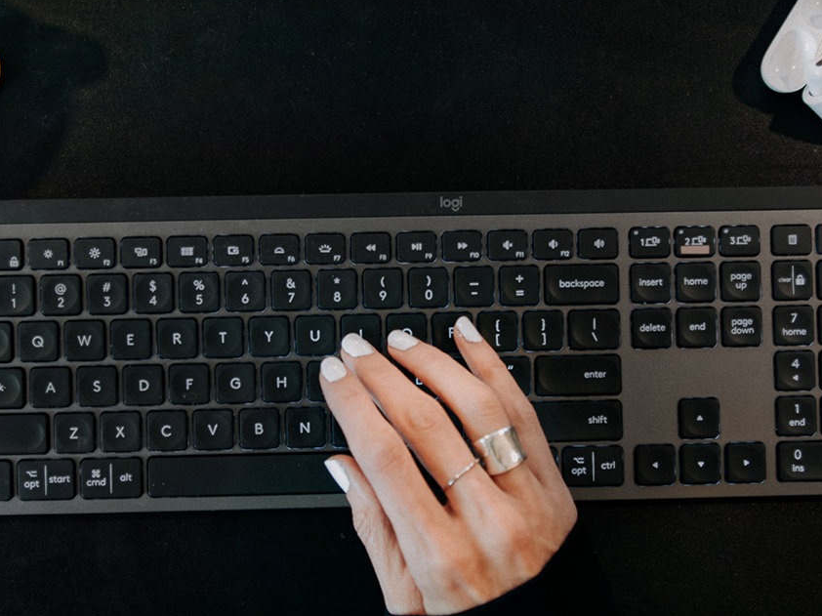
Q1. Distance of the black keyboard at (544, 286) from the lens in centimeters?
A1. 46.3

